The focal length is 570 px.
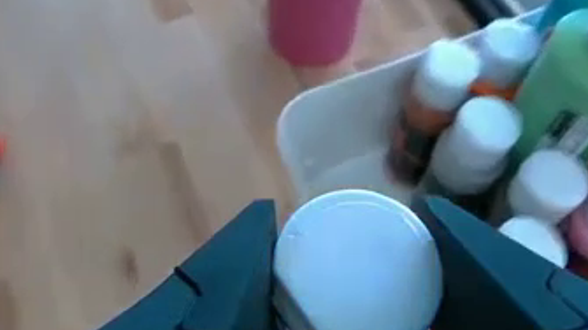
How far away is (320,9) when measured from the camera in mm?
338

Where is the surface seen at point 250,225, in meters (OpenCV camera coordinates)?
(-0.007, 0.010, 0.093)

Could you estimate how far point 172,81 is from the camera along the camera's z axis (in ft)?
1.245

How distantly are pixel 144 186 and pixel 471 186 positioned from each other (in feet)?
0.615

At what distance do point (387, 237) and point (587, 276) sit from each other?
216 millimetres

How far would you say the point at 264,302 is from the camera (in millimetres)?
83

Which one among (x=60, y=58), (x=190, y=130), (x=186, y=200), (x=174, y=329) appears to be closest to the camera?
(x=174, y=329)

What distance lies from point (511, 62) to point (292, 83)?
0.157m

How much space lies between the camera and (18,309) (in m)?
0.306

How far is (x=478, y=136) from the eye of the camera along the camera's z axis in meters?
0.243

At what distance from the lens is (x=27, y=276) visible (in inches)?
12.39

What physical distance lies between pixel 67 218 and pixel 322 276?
0.278 metres

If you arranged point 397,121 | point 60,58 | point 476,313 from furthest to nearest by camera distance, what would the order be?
point 60,58, point 397,121, point 476,313

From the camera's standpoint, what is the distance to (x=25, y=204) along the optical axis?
0.335 m

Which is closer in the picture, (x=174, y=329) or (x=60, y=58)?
(x=174, y=329)

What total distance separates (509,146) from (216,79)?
20.6cm

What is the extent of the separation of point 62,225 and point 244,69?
15.0 centimetres

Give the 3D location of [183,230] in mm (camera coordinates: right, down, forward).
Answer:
(-63, 37, 329)

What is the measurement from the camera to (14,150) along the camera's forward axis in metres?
0.353

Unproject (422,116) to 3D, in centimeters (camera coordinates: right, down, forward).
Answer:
(6.3, -2.4, 28.0)

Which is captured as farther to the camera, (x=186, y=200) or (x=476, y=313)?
(x=186, y=200)

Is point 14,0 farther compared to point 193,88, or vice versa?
point 14,0

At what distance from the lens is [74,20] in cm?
40.5
